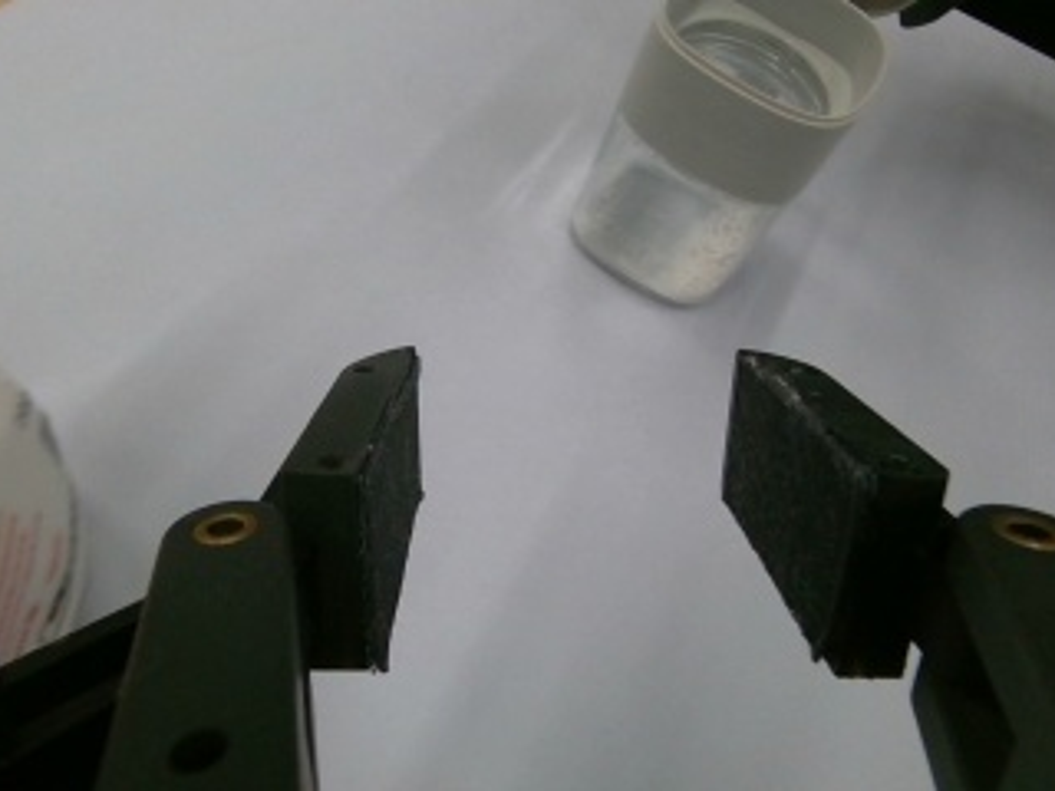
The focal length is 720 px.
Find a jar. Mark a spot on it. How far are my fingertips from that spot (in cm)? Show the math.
Where the fingertips would meet: pixel (568, 408), depth ≈ 11.2 cm
Jar: pixel (720, 149), depth ≈ 22.9 cm
Forward = object depth - fingertip depth = 22.9 - 11.2 = 11.7 cm
Right of the fingertips ≈ 5.9 cm
Down from the fingertips ≈ -8.1 cm
Total distance = sqrt(forward^2 + right^2 + down^2) = sqrt(11.7^2 + 5.9^2 + (-8.1)^2) = 15.4 cm
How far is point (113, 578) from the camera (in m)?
0.21
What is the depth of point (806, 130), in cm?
21.6
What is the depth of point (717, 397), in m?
0.29
